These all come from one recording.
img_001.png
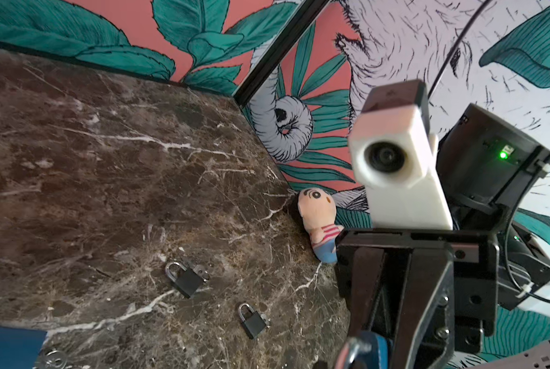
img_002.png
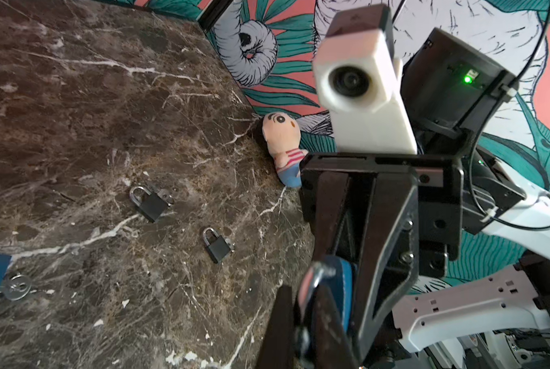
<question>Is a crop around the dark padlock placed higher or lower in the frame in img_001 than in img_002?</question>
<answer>Lower</answer>
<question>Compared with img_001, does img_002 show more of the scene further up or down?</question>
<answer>Down</answer>
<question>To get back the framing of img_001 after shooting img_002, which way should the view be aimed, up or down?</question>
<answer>Up</answer>
